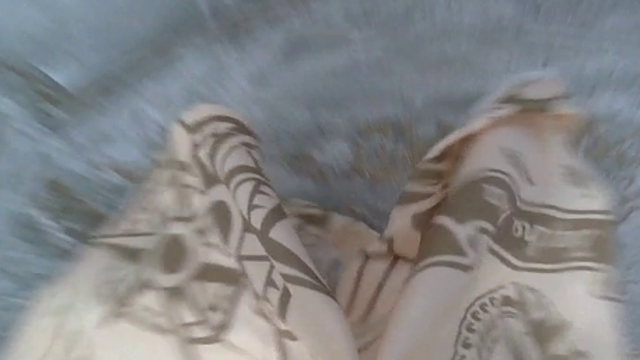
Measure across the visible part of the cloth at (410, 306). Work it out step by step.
True span ≈ 25.8 cm
Opposite edges: (28, 310), (621, 305)
Span in the image = √((621 - 28)² + (310 - 305)²) = 593 px
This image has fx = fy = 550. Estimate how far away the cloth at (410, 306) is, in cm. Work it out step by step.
Distance = focal length · true span / span in the image = 550 · 25.8 / 593 = 23.9 cm
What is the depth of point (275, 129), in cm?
23.4
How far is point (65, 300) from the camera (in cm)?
25.0
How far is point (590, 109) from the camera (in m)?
0.209
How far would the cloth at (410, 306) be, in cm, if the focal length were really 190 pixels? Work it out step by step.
Distance = focal length · true span / span in the image = 190 · 25.8 / 593 = 8.3 cm
